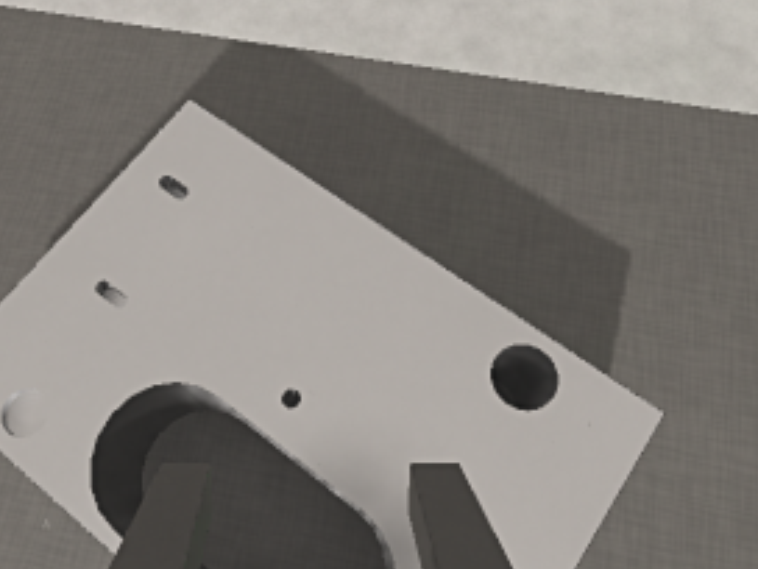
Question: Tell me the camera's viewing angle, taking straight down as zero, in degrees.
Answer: ~18 deg

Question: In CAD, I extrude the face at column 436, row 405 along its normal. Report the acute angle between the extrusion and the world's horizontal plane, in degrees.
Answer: ~90 deg

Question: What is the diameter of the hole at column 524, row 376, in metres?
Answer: ~0.023 meters

